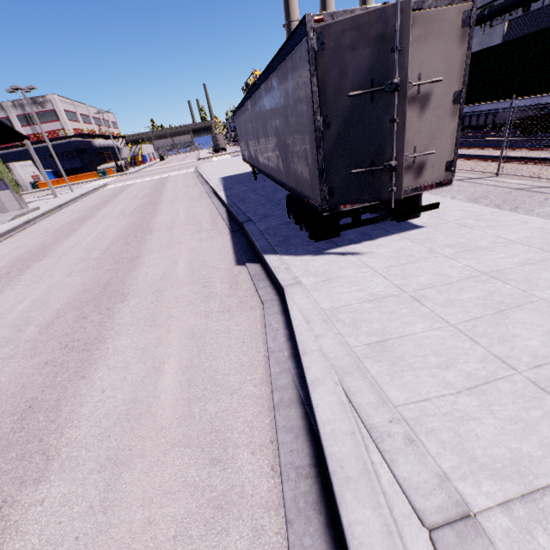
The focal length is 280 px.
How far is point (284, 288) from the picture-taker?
468cm

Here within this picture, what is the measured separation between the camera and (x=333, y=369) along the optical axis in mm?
2971

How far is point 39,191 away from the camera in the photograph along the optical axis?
46562 mm

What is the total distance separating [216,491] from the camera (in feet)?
7.81

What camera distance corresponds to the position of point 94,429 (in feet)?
10.4

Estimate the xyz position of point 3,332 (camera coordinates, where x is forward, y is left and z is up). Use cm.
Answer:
(556, 550, -116)

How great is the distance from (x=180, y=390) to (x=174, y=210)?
38.7 ft

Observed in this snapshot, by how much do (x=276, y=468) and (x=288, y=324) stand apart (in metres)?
1.95

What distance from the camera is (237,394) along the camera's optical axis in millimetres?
3242

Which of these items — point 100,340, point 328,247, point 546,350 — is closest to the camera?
point 546,350

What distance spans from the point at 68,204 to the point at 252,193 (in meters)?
18.7

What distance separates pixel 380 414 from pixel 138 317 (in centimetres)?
446

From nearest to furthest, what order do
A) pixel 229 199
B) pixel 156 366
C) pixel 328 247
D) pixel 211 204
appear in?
pixel 156 366 → pixel 328 247 → pixel 229 199 → pixel 211 204

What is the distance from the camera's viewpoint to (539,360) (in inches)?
105

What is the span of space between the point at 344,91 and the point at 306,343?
3.76 meters

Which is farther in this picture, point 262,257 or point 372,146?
point 262,257

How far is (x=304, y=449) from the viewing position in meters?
2.50

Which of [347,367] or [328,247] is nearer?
[347,367]

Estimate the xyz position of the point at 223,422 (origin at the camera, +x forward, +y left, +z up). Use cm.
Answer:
(296, 56, -158)

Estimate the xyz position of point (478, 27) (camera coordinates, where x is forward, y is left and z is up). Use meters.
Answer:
(30.03, -22.19, 26.98)

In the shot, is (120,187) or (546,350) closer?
(546,350)

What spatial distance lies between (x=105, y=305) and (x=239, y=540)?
521 cm

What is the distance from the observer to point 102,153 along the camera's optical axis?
6731 cm
